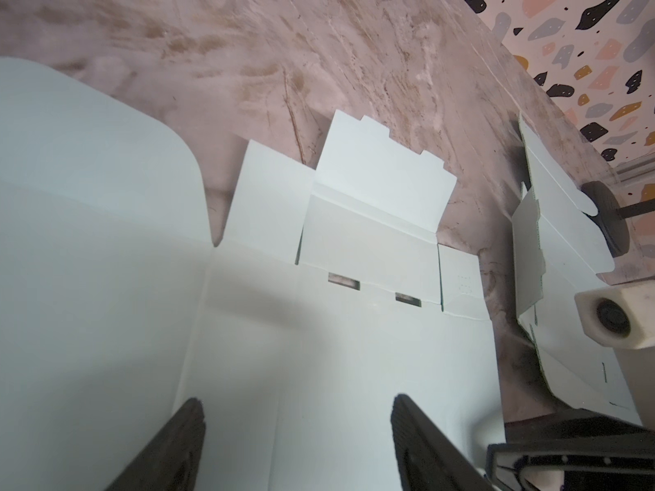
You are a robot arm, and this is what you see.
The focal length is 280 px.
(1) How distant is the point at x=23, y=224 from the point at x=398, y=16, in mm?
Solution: ~314 millimeters
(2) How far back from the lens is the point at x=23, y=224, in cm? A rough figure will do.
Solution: ~8 centimeters
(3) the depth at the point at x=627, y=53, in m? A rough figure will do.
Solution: ~0.50 meters
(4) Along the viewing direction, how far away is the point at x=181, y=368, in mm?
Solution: ~94 millimeters
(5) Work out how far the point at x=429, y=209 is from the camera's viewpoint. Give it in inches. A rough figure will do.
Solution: ~8 inches
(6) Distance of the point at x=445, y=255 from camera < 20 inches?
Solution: yes
